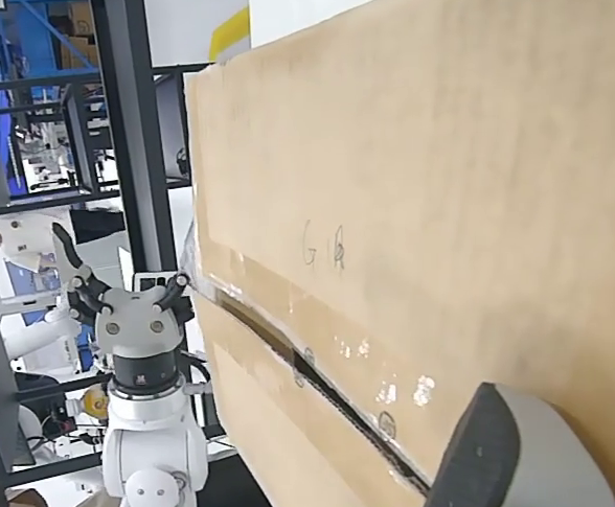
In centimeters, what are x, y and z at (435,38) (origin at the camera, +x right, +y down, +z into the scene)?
(2.7, -4.6, 12.4)

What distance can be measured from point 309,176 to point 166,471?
1.241 feet

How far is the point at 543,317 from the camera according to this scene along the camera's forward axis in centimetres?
9.7

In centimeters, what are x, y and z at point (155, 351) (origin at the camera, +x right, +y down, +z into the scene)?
(-13.5, 8.9, 43.0)

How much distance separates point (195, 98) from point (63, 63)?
345.0 cm

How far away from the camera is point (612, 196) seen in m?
0.09

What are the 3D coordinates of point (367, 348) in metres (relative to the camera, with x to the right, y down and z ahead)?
(0.018, 0.030, 0.154)

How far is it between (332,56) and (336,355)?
9.3cm

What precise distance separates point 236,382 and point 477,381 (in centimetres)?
20.9

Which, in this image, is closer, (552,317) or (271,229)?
(552,317)

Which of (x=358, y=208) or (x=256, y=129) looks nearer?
(x=358, y=208)

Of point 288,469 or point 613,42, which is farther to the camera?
point 288,469

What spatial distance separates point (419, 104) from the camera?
0.13 m

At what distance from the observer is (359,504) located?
0.17 meters

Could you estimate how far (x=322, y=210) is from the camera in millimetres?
173

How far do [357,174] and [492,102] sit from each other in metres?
0.05

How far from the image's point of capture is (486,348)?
0.364 feet

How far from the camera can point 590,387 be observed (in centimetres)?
8.9

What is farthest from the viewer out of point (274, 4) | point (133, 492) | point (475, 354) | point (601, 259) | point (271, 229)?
point (274, 4)

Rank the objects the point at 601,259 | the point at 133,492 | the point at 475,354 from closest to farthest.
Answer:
the point at 601,259 → the point at 475,354 → the point at 133,492

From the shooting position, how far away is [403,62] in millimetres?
133

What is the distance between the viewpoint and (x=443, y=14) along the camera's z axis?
12.1cm

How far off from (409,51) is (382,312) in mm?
65
